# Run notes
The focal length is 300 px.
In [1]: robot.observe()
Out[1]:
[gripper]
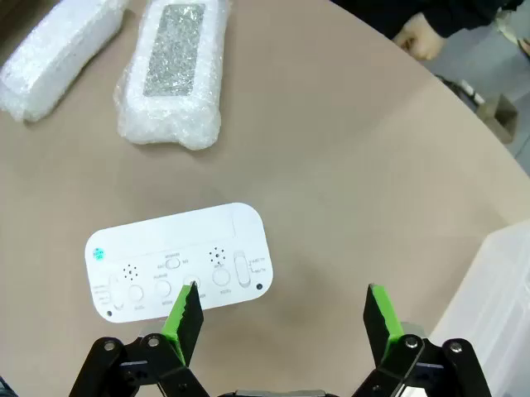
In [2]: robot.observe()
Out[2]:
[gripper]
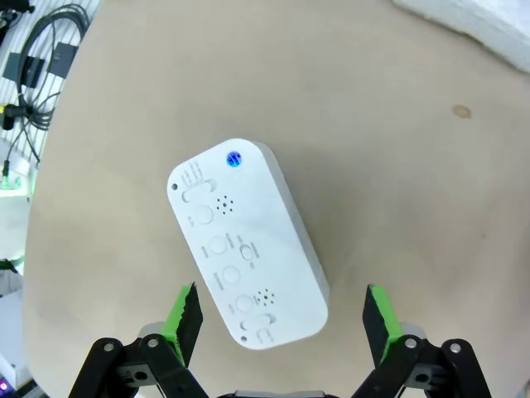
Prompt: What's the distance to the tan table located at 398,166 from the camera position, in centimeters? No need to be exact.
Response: 20 cm.

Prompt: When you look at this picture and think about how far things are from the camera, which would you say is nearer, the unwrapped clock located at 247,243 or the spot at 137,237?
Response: The unwrapped clock located at 247,243 is the nearer one.

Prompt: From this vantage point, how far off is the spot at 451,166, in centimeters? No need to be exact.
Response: The camera is 19 cm from the spot at 451,166.

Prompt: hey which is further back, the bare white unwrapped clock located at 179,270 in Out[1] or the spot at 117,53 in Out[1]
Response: I think the spot at 117,53 in Out[1].

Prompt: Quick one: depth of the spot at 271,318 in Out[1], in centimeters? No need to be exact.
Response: I'd estimate 24 cm.

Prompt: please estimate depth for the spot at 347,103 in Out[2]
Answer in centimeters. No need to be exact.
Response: 20 cm.

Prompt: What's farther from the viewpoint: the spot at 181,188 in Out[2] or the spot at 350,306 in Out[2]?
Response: I'd go with the spot at 350,306 in Out[2].

